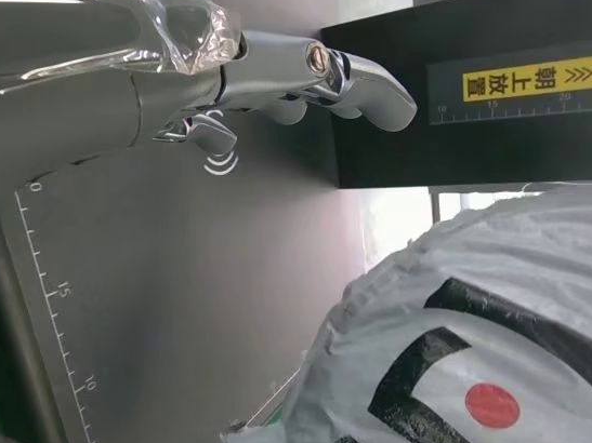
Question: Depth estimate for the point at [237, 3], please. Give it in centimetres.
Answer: 30.2 centimetres

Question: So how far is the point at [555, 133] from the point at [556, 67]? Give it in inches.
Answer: 1.7 inches

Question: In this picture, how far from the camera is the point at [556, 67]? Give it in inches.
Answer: 12.0 inches

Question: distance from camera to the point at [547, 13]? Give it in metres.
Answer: 0.301 metres

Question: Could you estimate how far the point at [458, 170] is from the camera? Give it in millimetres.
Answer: 350 millimetres

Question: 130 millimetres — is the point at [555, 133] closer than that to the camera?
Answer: No

